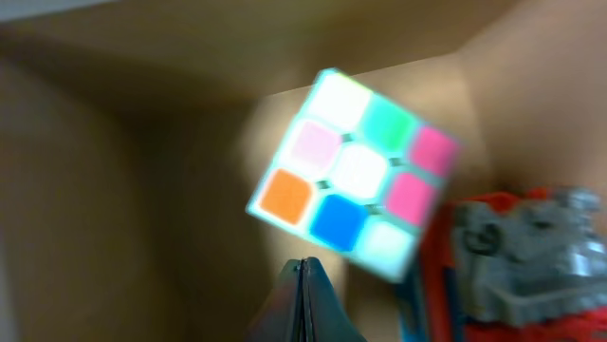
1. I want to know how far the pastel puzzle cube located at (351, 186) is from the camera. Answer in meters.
0.103 m
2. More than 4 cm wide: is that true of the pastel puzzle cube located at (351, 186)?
yes
